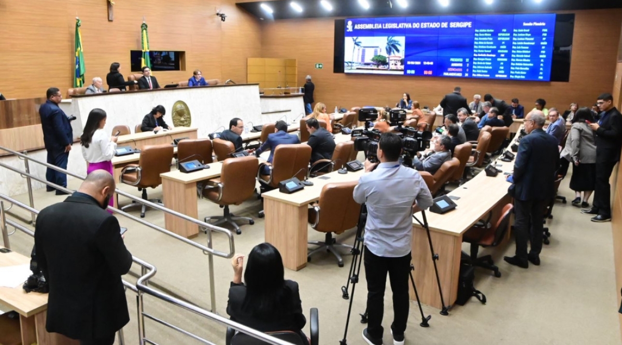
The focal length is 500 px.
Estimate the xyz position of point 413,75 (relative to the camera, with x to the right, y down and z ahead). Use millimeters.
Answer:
(3077, -2914, 15094)

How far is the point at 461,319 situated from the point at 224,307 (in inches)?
77.1

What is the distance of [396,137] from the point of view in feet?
10.7

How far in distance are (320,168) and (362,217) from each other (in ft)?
11.3

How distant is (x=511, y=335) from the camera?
151 inches

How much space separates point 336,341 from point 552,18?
38.7ft

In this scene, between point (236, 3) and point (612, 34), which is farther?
point (236, 3)

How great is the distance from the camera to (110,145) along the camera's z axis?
5695mm

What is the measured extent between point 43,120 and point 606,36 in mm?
12400

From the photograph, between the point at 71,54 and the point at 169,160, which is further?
the point at 71,54

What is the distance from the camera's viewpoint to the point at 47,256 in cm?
252

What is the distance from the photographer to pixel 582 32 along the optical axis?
12477mm

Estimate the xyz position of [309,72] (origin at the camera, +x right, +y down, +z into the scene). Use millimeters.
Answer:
(-62, -3424, 17188)

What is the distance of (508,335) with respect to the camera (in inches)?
151

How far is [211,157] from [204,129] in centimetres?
532

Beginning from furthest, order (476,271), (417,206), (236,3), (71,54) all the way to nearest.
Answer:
(236,3) > (71,54) > (476,271) > (417,206)

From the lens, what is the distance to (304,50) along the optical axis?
56.0 ft

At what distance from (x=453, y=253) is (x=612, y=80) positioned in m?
10.8

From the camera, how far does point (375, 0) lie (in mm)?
14469

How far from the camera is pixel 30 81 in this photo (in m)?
11.0

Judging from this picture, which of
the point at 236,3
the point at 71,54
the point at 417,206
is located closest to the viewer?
the point at 417,206

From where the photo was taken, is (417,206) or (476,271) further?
(476,271)

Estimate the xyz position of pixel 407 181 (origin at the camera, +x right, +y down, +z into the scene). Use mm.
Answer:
(624, 61, 3260)
